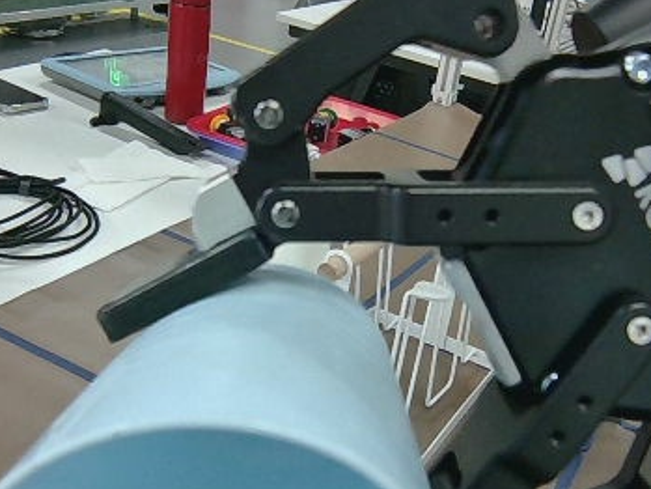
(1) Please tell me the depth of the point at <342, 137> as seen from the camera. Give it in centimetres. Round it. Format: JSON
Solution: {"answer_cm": 139}
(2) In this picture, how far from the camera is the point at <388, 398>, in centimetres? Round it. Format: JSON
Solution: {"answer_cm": 17}
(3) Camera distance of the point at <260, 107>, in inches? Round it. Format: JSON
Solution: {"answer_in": 6}
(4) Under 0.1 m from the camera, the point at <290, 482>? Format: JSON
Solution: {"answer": false}
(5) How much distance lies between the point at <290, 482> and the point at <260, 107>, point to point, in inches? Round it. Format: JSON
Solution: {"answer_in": 3}
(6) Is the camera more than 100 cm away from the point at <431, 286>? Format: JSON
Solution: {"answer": false}
